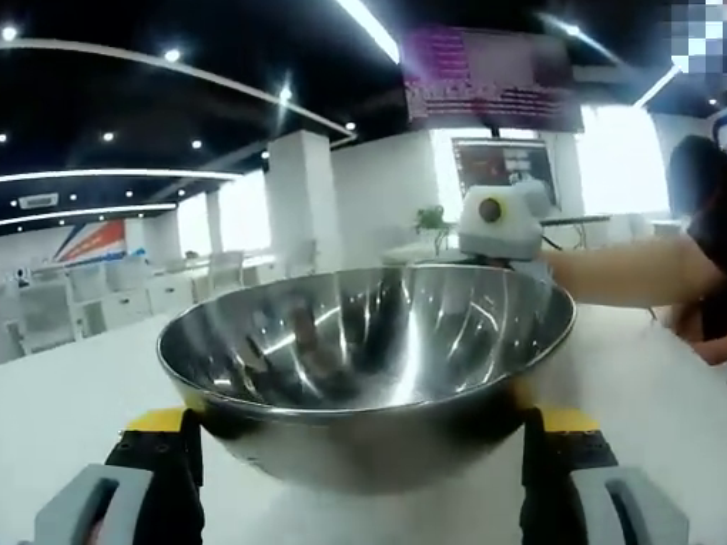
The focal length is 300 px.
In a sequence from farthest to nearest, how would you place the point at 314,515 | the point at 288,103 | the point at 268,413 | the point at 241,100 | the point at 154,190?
the point at 154,190, the point at 288,103, the point at 241,100, the point at 314,515, the point at 268,413

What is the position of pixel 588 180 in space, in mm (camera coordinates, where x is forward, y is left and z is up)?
(3475, -3392, 1363)

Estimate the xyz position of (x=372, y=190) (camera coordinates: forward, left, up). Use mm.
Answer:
(4636, -146, 1287)

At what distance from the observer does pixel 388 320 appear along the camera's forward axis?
22.0 cm

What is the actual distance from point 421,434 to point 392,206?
4.63 metres

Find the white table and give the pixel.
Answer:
[24,403]

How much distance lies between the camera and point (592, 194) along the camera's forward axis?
3478 mm

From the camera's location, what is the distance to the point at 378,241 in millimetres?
4683

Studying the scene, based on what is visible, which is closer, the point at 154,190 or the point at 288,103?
the point at 288,103

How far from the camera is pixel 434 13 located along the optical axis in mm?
1854

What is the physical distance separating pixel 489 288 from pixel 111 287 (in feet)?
7.57

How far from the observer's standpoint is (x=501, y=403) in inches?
2.74

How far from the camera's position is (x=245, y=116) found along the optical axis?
11.317 feet

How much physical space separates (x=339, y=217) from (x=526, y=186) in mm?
4742

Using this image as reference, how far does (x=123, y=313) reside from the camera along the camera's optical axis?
5.251 feet

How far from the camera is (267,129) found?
404.7cm

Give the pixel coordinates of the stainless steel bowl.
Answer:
(365,344)

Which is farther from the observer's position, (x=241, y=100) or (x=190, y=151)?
(x=190, y=151)

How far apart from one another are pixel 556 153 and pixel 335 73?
3329 millimetres
